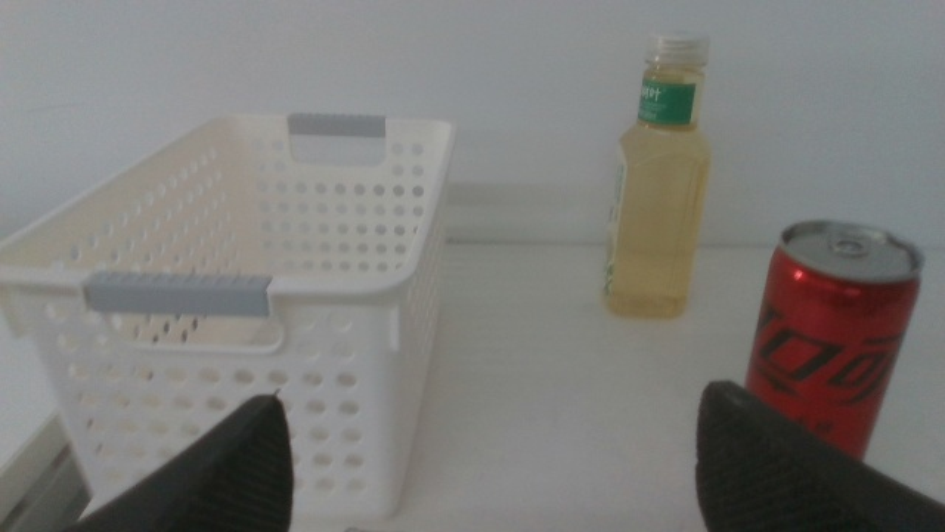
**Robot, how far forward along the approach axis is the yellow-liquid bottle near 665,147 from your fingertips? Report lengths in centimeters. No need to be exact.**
35 cm

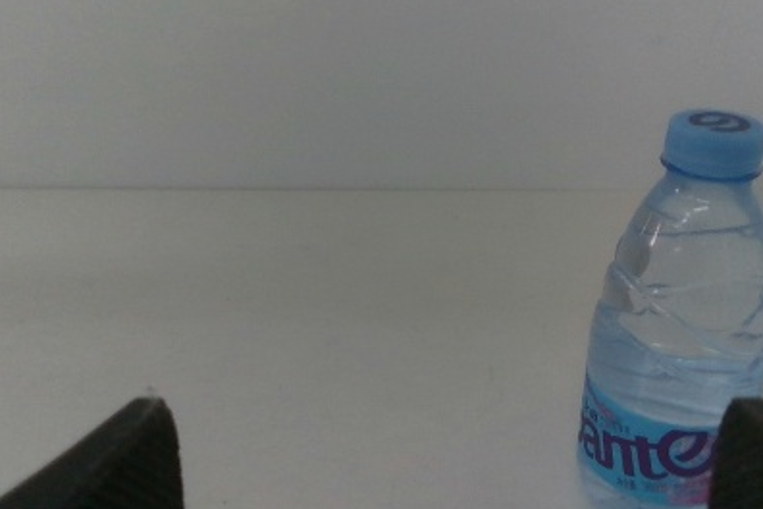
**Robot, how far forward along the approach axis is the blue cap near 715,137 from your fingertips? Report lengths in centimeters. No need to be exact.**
17 cm

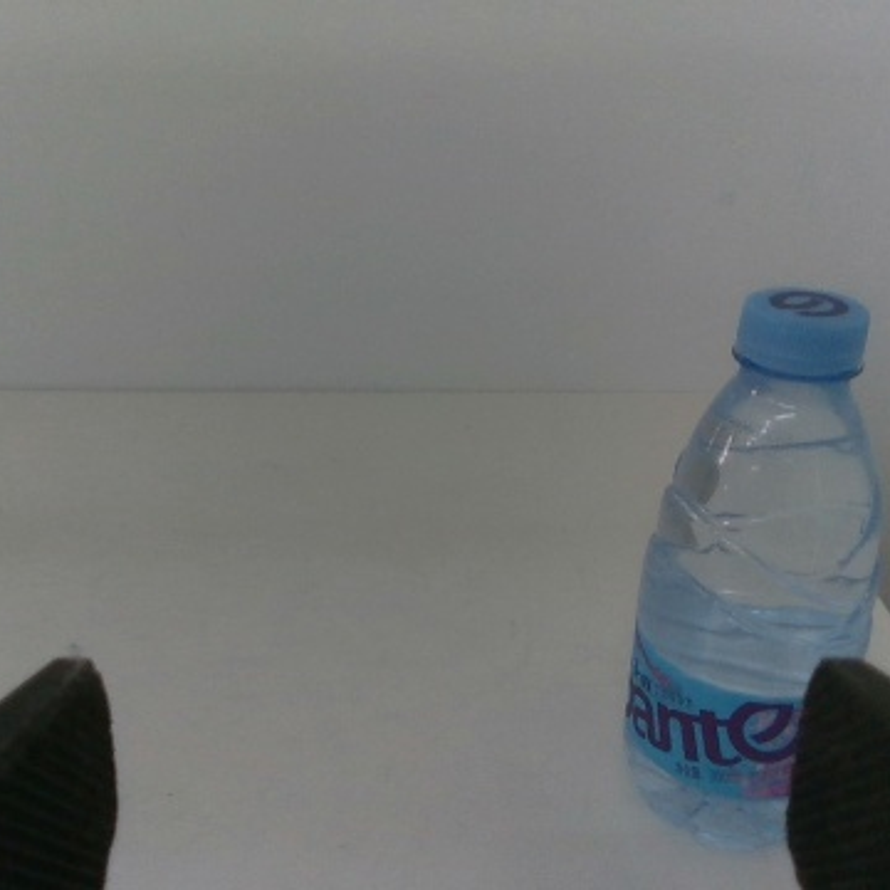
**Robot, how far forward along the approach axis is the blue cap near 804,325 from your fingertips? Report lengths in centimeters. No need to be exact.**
17 cm

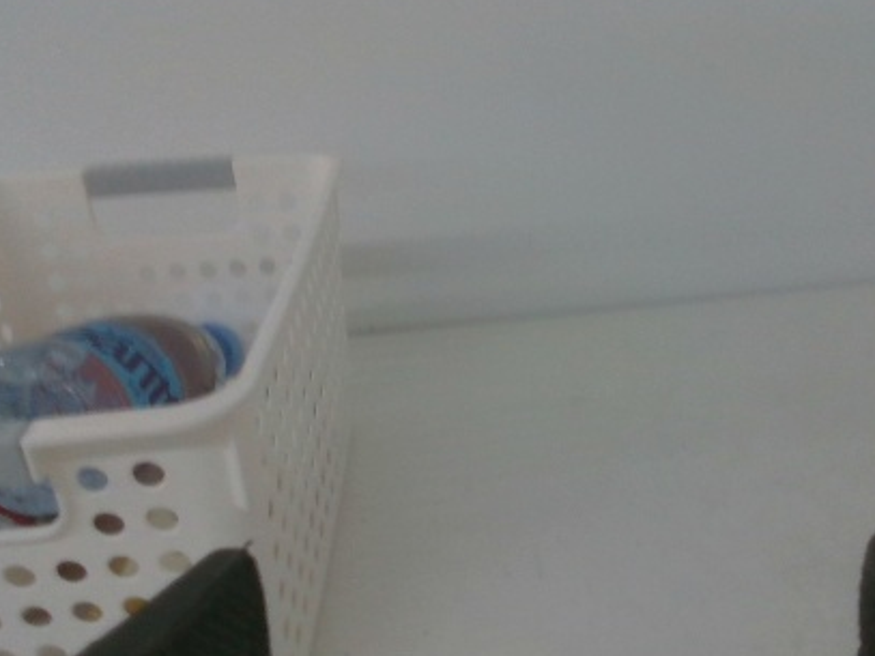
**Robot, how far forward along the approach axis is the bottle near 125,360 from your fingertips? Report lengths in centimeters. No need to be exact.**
25 cm

